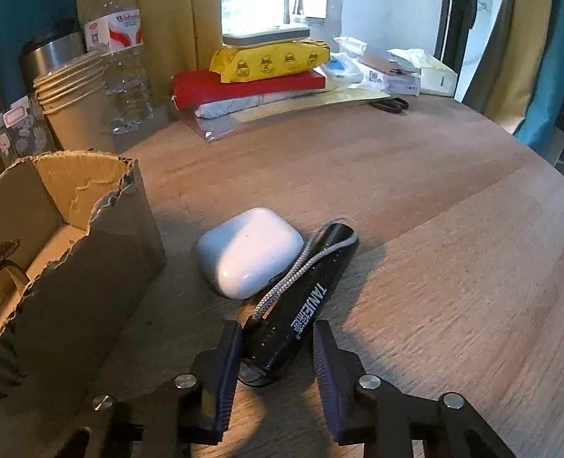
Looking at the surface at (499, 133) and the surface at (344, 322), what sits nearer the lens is the surface at (344, 322).
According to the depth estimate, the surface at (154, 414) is 5.8 centimetres from the camera.
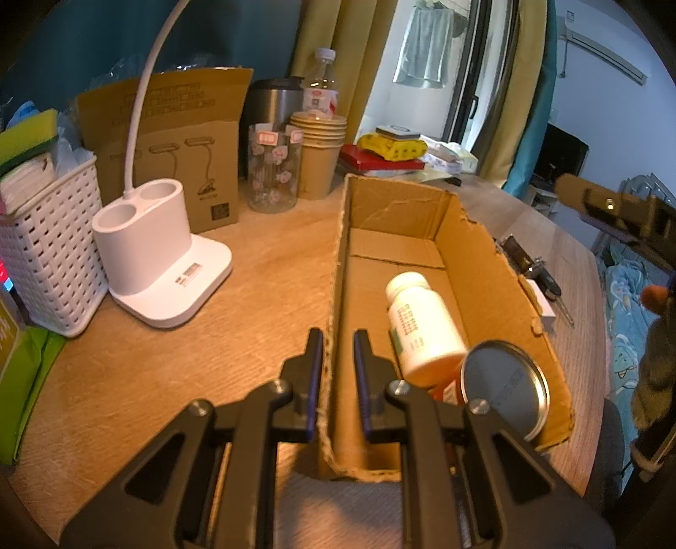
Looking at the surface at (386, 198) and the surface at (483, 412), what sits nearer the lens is the surface at (483, 412).
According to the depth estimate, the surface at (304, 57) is 29.6 centimetres from the camera.
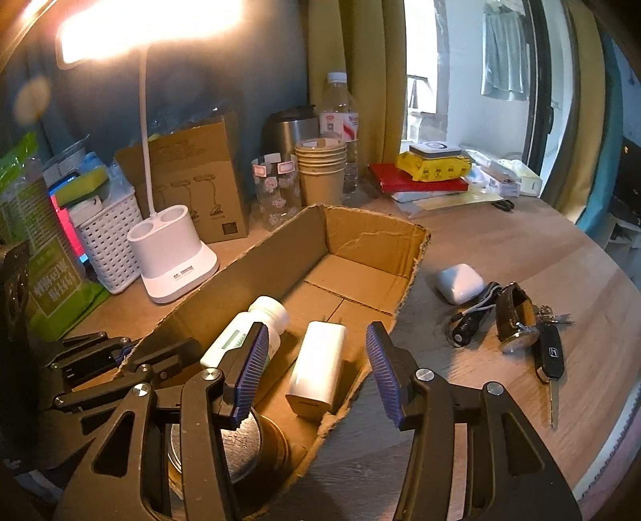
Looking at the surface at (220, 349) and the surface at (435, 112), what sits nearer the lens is the surface at (220, 349).
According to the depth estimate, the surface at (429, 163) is 36.6 centimetres from the camera.
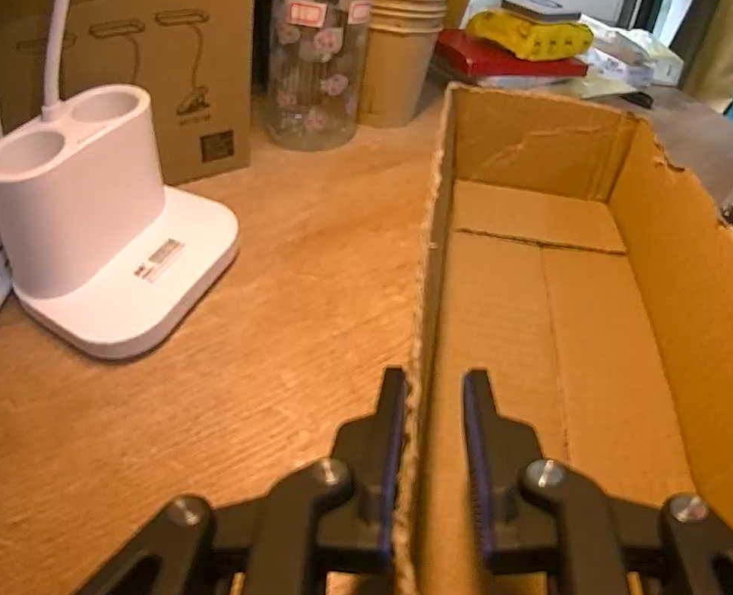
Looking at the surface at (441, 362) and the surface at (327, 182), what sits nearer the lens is the surface at (441, 362).
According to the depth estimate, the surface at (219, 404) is 16.6 centimetres from the camera.
